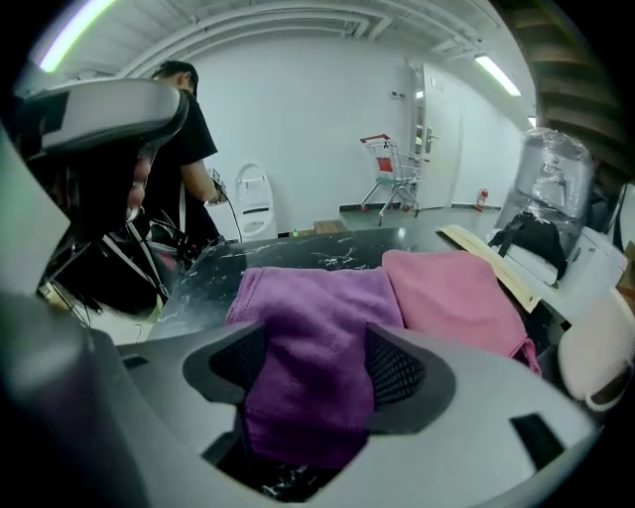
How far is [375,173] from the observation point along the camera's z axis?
1.65 metres

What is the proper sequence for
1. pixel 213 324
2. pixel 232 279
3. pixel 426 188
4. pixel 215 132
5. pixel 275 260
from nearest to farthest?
1. pixel 213 324
2. pixel 232 279
3. pixel 275 260
4. pixel 215 132
5. pixel 426 188

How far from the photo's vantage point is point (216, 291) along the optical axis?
0.513ft

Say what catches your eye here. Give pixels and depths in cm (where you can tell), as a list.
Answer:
- pink towel [451,297]
- dark counter [289,252]: 21.4 cm
- purple towel [312,326]

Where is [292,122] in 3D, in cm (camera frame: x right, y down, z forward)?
(-24.1, -134.4, 129.0)

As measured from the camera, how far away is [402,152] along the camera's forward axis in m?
1.54

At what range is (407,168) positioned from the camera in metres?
1.61

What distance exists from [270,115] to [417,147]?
1780 mm

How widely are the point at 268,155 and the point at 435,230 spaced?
173.3cm

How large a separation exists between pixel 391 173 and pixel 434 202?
1.17m

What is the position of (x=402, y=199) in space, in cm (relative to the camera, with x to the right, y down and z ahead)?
(123.8, -71.2, 189.8)

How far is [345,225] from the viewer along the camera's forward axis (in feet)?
5.62

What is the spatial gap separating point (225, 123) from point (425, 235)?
199.6 cm

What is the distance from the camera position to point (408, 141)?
57.65 inches

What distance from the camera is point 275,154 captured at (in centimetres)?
145.3

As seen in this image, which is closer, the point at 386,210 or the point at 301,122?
the point at 301,122

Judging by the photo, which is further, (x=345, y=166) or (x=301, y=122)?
(x=345, y=166)

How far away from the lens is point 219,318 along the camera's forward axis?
12.8 centimetres
